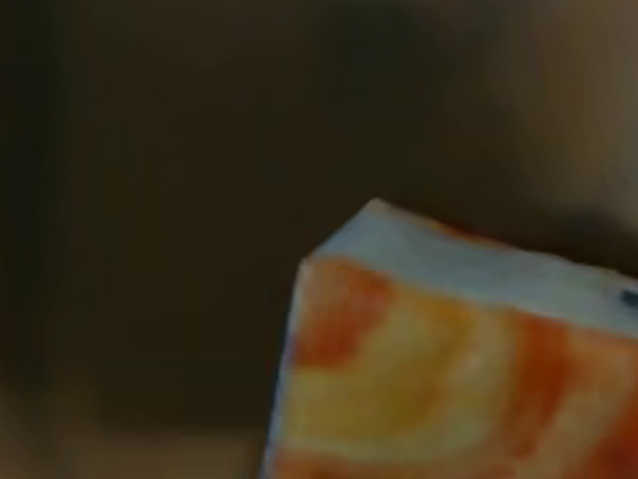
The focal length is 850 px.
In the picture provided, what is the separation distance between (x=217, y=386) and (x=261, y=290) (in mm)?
17

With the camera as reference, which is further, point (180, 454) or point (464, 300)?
point (180, 454)

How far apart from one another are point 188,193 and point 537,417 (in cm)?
5.9

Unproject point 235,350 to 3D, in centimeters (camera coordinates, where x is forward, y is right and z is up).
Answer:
(12.6, -1.1, -1.6)

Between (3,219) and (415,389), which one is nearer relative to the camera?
(415,389)

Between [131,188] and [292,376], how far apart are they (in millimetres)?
42

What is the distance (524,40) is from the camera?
99 mm

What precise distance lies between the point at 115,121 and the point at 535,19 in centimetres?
5.7

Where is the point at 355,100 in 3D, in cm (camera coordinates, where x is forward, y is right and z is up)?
(10.9, 0.5, 1.8)

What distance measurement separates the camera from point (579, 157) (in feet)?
0.33

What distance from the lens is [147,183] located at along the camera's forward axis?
0.12 m

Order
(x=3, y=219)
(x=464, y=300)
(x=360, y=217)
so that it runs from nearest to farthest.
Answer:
(x=464, y=300), (x=360, y=217), (x=3, y=219)

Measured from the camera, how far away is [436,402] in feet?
0.29

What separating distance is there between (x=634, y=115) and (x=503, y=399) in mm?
39

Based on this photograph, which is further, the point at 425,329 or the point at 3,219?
the point at 3,219

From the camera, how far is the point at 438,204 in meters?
0.11

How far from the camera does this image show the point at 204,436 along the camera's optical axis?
133 mm

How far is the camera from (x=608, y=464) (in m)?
0.08

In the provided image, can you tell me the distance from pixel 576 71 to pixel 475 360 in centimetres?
3.8

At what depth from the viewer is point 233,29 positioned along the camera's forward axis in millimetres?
112

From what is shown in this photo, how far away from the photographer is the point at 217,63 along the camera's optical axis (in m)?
0.11

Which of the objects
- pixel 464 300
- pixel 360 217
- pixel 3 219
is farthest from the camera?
pixel 3 219

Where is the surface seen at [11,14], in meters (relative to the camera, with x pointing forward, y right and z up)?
(0.121, -0.038, 0.029)
